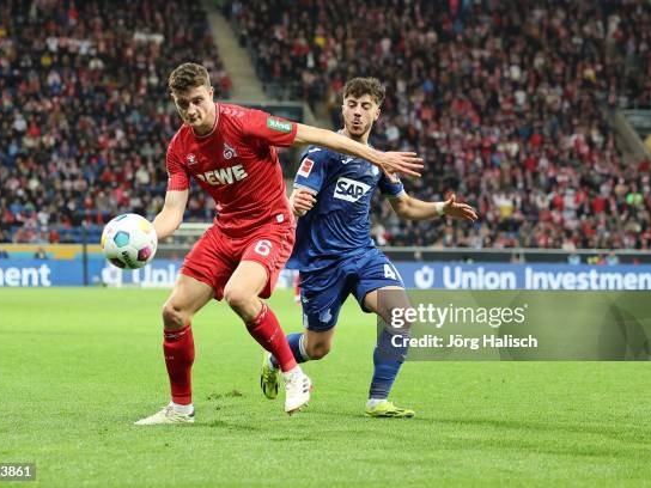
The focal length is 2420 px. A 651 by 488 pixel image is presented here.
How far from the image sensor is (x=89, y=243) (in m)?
67.3

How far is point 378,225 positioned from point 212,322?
2655 cm

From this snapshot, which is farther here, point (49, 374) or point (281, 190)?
point (49, 374)

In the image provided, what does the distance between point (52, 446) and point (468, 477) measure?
3000 mm

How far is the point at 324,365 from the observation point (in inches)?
1084

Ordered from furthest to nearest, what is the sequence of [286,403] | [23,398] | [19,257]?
[19,257]
[23,398]
[286,403]

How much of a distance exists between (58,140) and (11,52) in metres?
5.45

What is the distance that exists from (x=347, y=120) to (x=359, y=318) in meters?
28.7

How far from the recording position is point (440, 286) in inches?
2575

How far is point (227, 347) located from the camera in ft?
105

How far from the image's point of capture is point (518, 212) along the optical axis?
7322cm

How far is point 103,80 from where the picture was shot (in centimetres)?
7821

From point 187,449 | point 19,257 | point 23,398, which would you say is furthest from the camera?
point 19,257

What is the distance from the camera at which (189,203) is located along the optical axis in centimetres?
7073

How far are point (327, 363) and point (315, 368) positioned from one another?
138 cm

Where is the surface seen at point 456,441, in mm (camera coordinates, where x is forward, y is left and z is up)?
(14692, -795, -1202)

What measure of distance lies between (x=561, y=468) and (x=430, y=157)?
64621 mm

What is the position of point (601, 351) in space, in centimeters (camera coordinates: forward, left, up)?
(2381, -271, -105)

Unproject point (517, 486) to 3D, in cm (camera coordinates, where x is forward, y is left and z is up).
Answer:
(1157, -92, -116)

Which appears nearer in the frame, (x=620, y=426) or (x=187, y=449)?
(x=187, y=449)

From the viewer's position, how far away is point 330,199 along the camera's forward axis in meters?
18.6

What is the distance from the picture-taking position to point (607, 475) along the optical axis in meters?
12.3

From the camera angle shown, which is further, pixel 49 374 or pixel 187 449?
pixel 49 374
